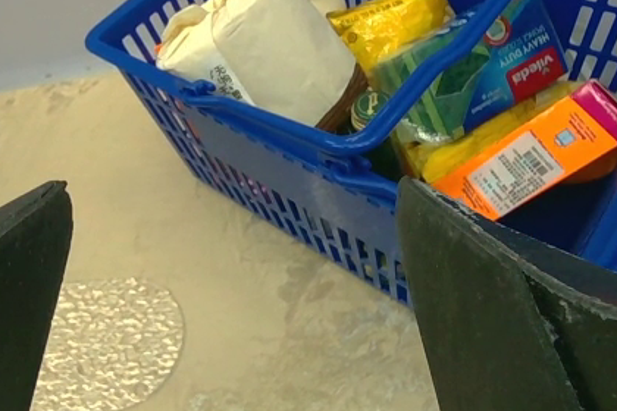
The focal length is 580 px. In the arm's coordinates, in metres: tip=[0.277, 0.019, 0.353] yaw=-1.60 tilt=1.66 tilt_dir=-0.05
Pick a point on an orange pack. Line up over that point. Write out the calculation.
Orange pack: pixel (585, 126)
Going straight down, the gripper lands: below the picture
Error right in the picture ≈ 0.178 m
Error up in the picture ≈ 0.156 m
Picture right, in the arm's axes = (cos(yaw), sin(yaw)) = (cos(-1.60), sin(-1.60)) = (-0.029, -1.000)
Picture up, in the arm's axes = (-sin(yaw), cos(yaw)) = (1.000, -0.029)
Move = error right × picture right + error up × picture up = 0.178 × (-0.029, -1.000) + 0.156 × (1.000, -0.029) = (0.151, -0.183) m
New position = tip + move = (0.277, 0.019) + (0.151, -0.183) = (0.428, -0.164) m
Distance to move = √(0.151² + (-0.183)²) = 0.237 m
Lined up before the move (within 0.02 m)? 0.237 ≥ 0.02, so no
